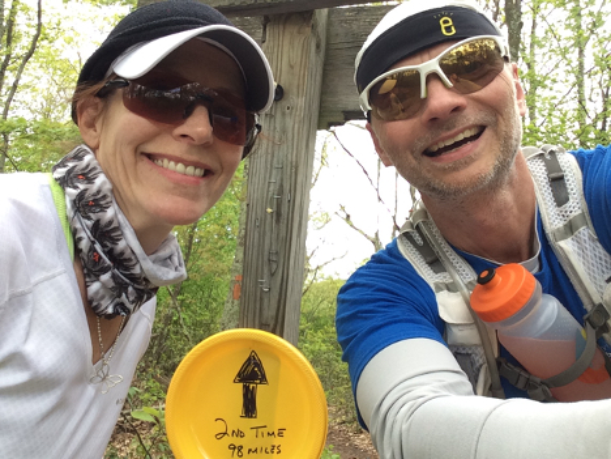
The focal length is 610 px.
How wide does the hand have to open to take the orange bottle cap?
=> 2.5 in
